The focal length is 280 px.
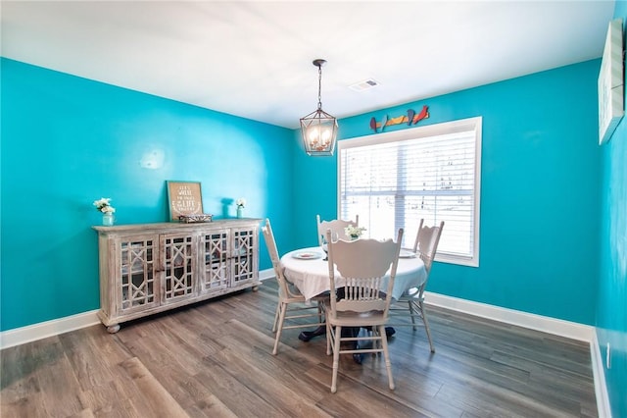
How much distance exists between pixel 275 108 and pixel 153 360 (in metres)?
3.17

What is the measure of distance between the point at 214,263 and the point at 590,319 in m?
3.90

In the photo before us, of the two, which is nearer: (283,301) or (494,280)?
(283,301)

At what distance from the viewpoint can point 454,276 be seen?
10.8ft

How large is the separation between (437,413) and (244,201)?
335cm

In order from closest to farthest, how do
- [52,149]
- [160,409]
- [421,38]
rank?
[160,409] < [421,38] < [52,149]

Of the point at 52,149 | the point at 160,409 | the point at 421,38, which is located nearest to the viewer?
the point at 160,409

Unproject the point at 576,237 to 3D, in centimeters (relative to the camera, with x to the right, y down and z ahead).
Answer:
(243, 27, 256)

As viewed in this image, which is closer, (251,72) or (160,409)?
(160,409)

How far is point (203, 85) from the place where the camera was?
3.07 metres

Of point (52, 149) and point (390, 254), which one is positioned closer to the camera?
point (390, 254)

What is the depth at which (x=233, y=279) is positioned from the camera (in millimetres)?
3662

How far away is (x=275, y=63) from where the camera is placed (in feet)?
8.30

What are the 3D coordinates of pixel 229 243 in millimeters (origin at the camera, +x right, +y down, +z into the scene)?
(-1090, 452, 3605)

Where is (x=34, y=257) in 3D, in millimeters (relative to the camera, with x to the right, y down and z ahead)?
(-2608, 454, 2594)

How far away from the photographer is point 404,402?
1779mm

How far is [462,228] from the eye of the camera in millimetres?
3250

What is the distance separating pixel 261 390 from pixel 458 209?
2.78m

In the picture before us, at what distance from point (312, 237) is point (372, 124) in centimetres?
210

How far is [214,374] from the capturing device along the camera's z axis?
2.09 meters

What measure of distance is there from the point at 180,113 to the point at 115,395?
3.06 m

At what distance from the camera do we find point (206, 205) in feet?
12.7

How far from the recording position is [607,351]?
162cm
